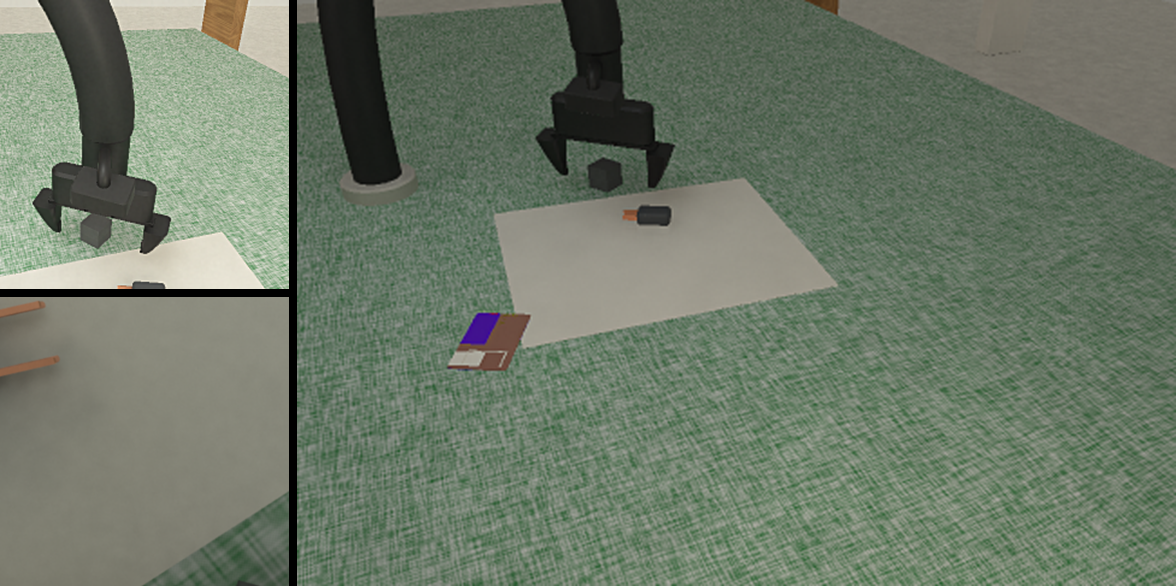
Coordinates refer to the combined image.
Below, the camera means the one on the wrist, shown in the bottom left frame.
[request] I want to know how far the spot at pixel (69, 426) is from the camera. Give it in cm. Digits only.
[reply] 14.3
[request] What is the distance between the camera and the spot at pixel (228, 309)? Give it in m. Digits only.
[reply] 0.136
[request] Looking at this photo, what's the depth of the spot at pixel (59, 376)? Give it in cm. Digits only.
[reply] 14.0
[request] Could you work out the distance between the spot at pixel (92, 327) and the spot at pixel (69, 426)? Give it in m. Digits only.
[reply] 0.025
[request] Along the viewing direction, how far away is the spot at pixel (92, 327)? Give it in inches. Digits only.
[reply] 5.4
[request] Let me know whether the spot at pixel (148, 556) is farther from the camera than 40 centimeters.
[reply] no
